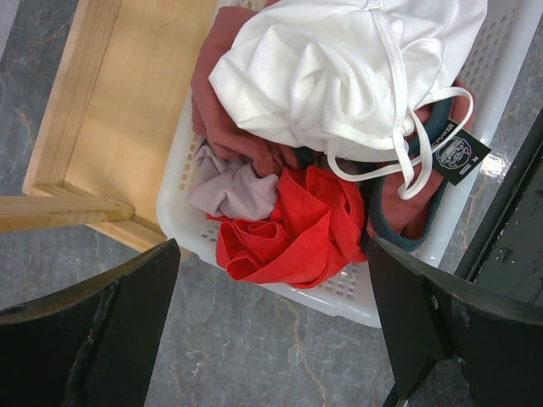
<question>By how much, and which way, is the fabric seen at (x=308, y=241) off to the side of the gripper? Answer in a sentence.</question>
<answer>The off-center distance of the fabric seen at (x=308, y=241) from the gripper centerline is 29 mm right.</answer>
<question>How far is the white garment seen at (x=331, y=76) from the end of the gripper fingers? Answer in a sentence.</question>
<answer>The straight-line distance between the gripper tips and the white garment seen at (x=331, y=76) is 127 mm.</answer>
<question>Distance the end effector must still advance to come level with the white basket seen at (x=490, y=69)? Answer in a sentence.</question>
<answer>Measured along the approach axis, the fingertips are short of the white basket by 182 mm.</answer>
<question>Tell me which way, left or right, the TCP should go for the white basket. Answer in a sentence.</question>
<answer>To bring the tool in line with the white basket, nudge it right.</answer>
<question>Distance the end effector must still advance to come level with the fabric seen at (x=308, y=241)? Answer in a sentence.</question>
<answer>Ignoring sideways offset, the fabric seen at (x=308, y=241) is ahead of the fingertips along the approach axis by 74 mm.</answer>
